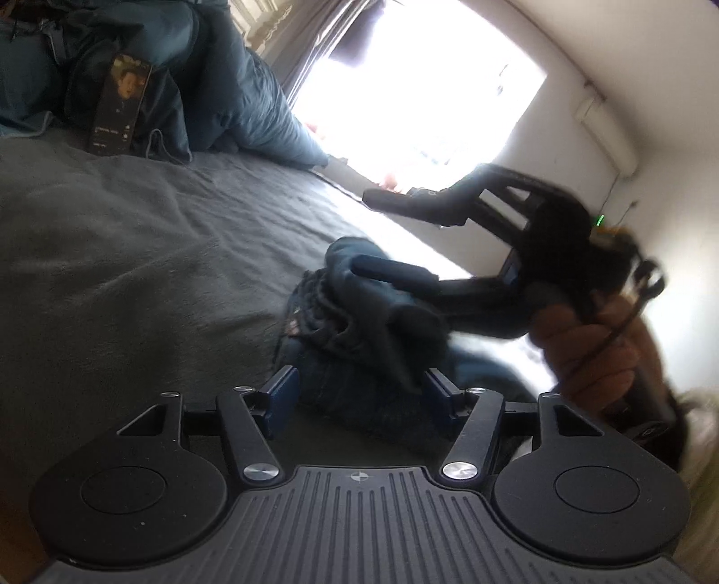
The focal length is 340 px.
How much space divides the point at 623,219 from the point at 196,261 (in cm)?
315.9

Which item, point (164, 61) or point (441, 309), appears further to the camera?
point (164, 61)

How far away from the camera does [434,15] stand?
208.0cm

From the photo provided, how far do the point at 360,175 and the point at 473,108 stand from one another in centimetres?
135.0

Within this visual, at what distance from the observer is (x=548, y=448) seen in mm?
61

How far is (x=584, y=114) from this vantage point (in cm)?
203.8

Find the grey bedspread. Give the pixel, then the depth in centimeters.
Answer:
(135,270), 18.6 centimeters

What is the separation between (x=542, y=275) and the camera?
18.2cm

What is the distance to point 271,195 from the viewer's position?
676 millimetres

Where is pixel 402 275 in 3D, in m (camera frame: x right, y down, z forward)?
(0.025, -0.012, 0.197)

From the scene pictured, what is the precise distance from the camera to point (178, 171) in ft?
1.331

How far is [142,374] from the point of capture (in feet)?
0.475

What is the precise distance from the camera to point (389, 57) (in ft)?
7.768

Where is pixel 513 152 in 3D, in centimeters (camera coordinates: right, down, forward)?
(119.0, -112.1, 226.7)

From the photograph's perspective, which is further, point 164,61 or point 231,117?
point 231,117

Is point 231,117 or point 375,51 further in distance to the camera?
point 375,51

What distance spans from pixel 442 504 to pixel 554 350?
161 mm

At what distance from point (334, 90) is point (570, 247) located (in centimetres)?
273.5
